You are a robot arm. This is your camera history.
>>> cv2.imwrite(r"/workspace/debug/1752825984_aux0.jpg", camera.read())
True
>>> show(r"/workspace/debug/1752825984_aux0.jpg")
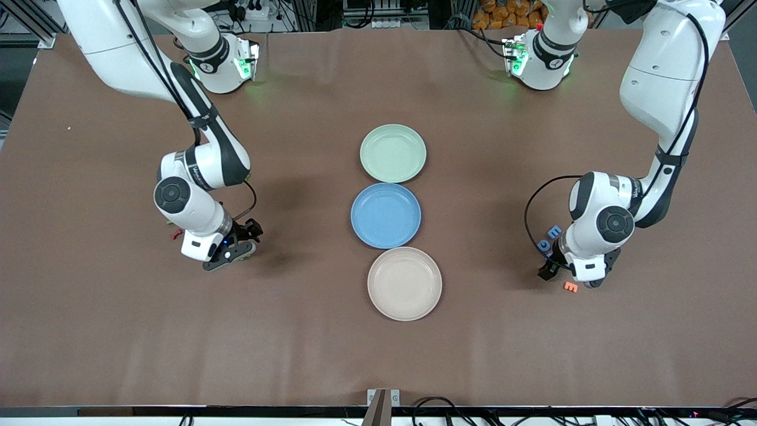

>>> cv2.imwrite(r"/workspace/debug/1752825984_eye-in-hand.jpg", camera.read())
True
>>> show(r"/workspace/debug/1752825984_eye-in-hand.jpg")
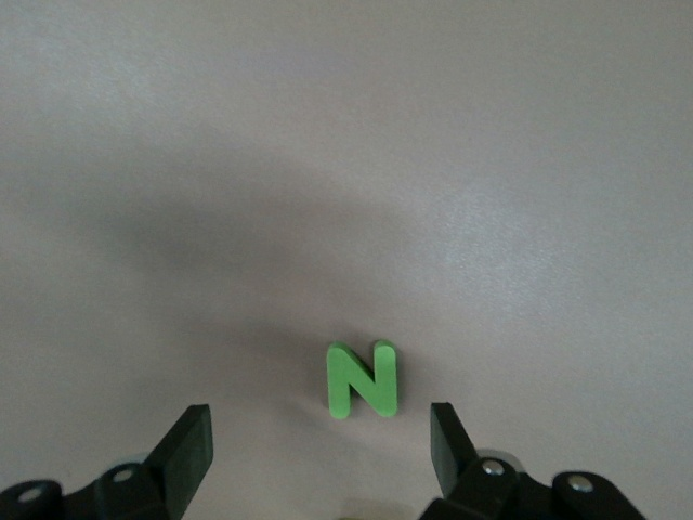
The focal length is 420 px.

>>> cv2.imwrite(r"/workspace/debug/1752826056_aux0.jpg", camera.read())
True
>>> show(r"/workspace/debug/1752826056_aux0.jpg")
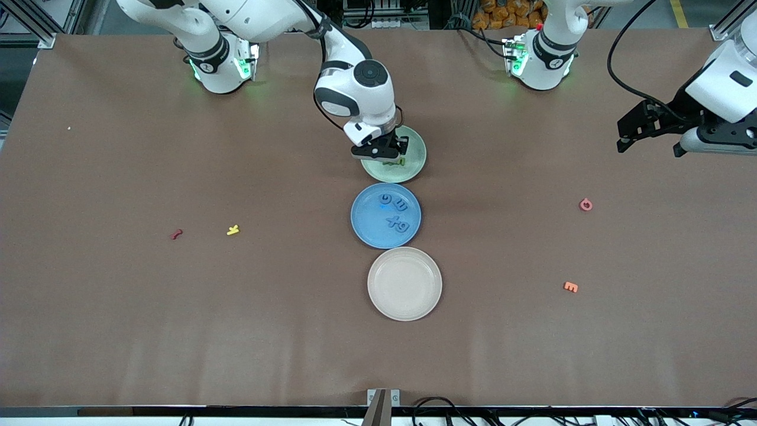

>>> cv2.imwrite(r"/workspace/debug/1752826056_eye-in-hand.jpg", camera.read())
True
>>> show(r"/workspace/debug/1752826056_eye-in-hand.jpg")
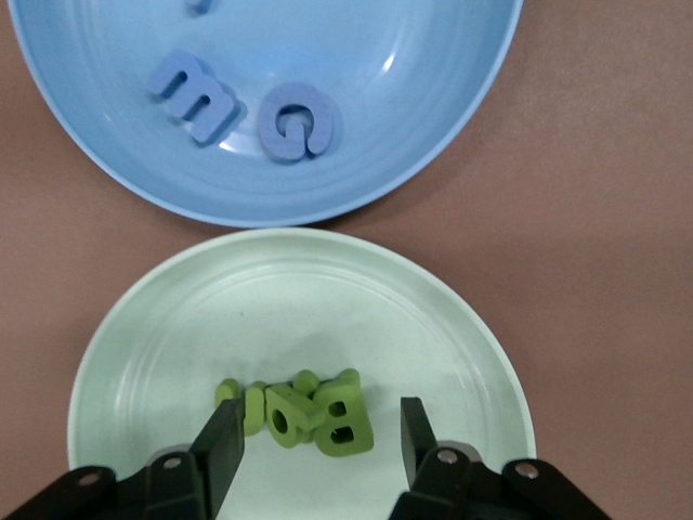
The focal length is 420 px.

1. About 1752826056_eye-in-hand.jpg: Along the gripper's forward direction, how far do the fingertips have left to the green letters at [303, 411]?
1.1 cm.
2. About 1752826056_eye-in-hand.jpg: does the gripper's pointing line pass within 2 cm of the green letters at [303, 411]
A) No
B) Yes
B
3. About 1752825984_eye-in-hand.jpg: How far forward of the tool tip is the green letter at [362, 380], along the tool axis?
1.5 cm.
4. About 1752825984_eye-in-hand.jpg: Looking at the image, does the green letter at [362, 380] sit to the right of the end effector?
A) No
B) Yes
B
